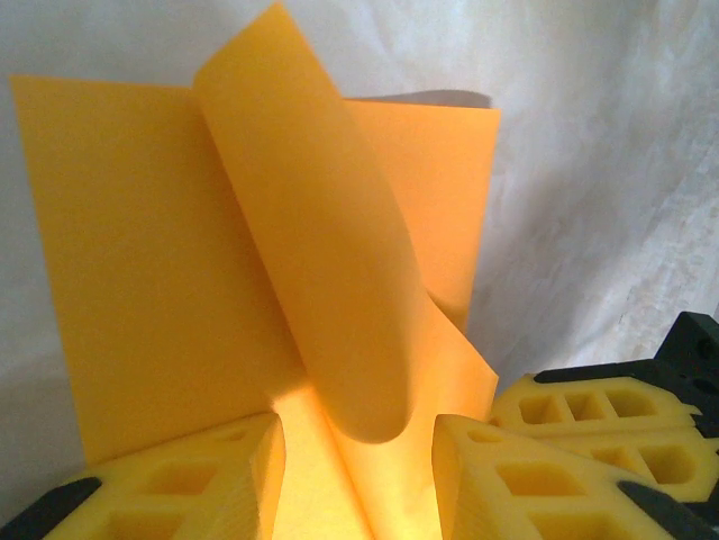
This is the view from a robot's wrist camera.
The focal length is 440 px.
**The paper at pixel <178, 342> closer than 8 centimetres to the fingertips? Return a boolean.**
True

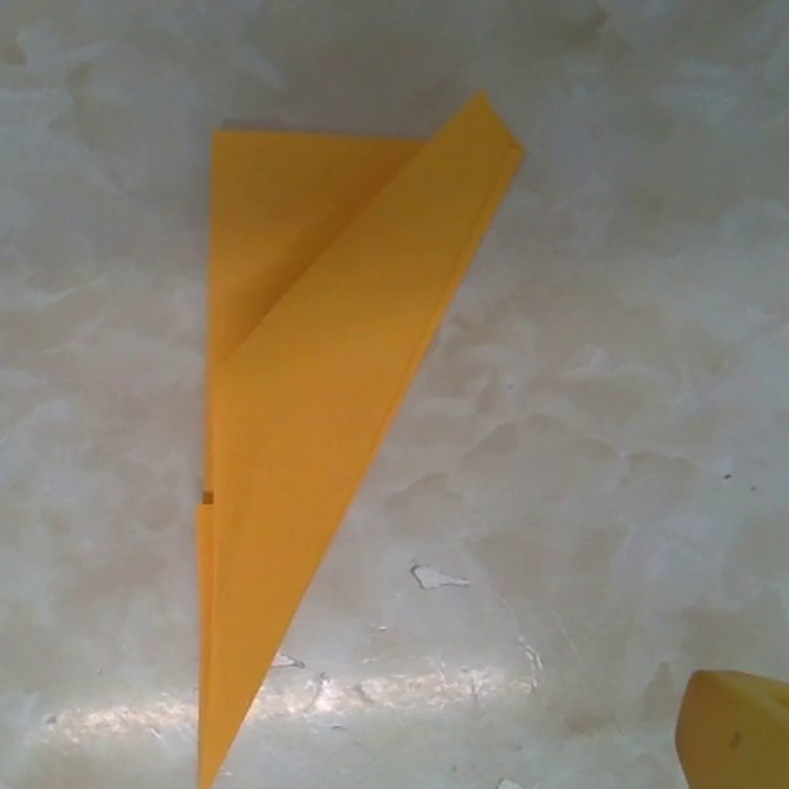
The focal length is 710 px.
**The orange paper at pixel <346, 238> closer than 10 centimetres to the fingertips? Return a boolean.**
False

